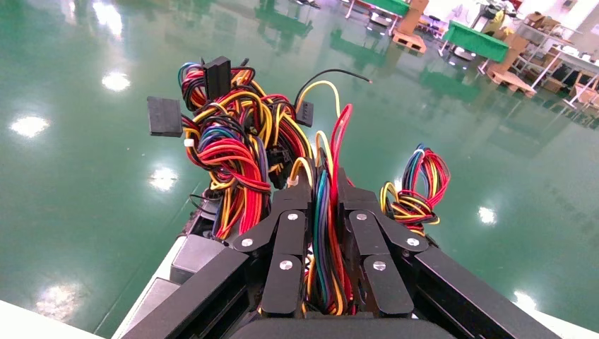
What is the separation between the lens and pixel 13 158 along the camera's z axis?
1.282m

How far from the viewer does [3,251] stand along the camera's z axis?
1016 millimetres

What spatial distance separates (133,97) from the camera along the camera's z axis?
5.997 feet

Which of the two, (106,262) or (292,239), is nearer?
(292,239)

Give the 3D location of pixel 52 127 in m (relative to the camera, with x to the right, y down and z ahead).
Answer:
(-1.198, -0.220, 1.468)

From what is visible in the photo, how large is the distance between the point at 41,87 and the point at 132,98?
0.435m

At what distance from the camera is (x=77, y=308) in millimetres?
970

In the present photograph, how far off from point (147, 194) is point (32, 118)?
0.729 m

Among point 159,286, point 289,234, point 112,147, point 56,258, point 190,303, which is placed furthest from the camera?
point 112,147

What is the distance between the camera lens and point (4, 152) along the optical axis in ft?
4.236

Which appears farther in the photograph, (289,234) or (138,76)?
(138,76)

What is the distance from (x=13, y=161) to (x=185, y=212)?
0.729 m

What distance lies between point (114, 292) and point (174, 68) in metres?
1.696

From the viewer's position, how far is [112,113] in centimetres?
166.6

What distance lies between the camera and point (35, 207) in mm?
1159

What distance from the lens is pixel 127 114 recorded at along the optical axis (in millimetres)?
1698

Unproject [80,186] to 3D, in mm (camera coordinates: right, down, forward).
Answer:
(-927, 54, 1282)

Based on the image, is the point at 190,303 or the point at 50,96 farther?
the point at 50,96

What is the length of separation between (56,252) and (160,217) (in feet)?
1.185

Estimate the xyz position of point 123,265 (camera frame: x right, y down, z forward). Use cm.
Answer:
(-64.3, 33.5, 110.3)

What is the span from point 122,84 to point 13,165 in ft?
2.682

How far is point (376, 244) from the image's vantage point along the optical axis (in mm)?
98

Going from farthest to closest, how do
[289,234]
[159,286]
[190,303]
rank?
[159,286]
[289,234]
[190,303]
